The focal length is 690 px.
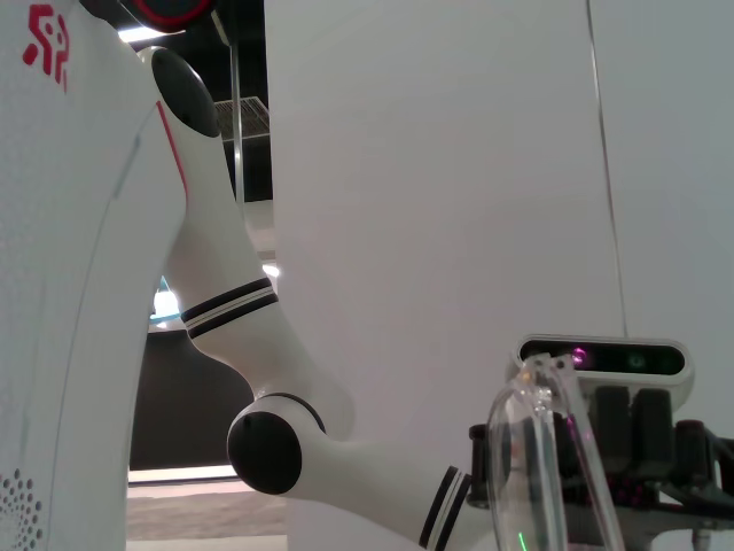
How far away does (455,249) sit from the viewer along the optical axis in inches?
32.30

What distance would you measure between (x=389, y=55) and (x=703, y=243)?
428 mm

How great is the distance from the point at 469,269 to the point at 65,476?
0.591 meters

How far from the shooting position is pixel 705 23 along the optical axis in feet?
2.630

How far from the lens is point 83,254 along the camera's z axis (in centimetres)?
29.9

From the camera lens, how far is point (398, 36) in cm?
86.4

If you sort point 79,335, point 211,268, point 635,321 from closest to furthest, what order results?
point 79,335, point 211,268, point 635,321

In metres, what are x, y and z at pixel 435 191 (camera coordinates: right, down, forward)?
(0.073, -0.104, 0.833)

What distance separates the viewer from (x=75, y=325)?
291 mm

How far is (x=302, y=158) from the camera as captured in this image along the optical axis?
866 millimetres

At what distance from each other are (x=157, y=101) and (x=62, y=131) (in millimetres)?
125

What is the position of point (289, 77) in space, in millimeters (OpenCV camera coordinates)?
(-108, -253, 882)

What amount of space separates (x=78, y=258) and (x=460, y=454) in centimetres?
58.4

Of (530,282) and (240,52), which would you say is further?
(240,52)

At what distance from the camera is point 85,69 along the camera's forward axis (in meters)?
0.297

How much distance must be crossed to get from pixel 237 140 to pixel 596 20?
403.7cm

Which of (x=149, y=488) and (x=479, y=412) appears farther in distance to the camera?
(x=149, y=488)

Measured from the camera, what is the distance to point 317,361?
32.68 inches

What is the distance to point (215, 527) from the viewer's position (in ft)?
15.485

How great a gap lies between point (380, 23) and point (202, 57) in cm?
418.9

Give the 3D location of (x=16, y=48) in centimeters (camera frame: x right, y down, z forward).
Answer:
(-12.5, -8.0, 24.5)

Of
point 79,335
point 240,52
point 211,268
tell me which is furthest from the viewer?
point 240,52

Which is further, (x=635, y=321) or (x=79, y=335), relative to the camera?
(x=635, y=321)
